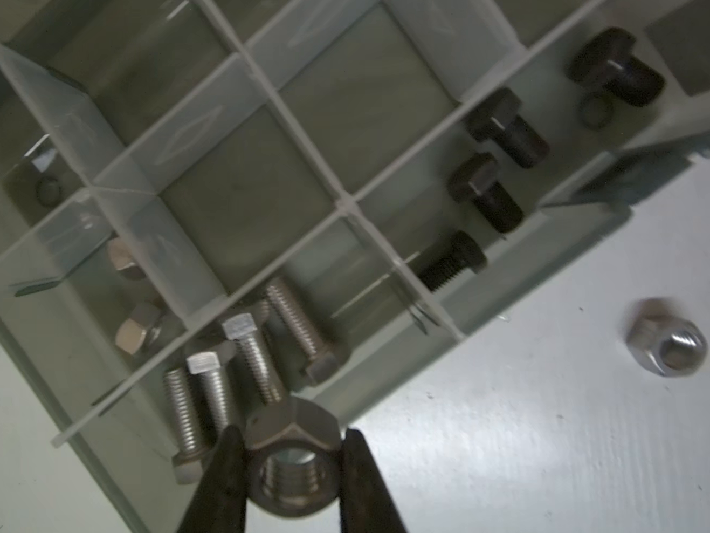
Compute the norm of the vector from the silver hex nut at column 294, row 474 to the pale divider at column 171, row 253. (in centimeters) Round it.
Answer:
10 cm.
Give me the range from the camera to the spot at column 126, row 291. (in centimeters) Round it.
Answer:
18 cm.
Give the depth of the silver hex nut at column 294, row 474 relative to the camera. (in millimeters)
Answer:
94 mm.
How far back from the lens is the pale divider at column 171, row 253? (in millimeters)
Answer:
146 mm.
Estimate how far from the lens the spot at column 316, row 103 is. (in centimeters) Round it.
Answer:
17 cm.
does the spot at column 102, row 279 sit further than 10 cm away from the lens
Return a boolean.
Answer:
True
